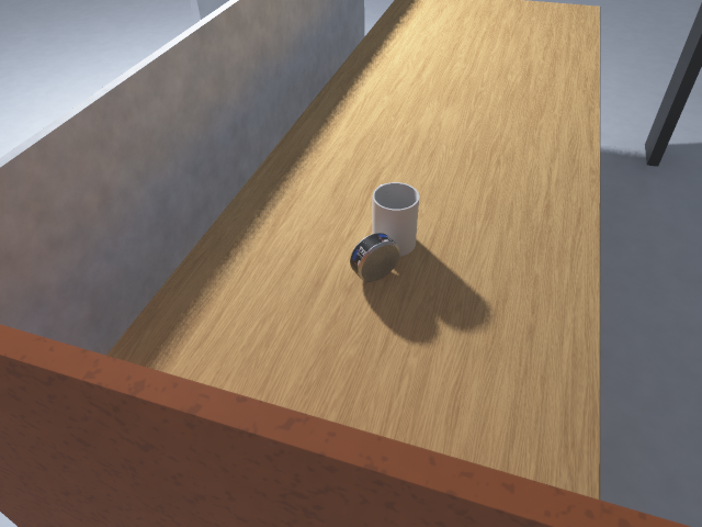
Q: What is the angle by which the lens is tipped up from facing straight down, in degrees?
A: 47°
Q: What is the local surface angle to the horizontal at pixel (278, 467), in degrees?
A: 90°
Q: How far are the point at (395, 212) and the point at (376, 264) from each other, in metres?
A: 0.09 m
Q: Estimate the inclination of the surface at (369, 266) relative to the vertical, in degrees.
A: 1°
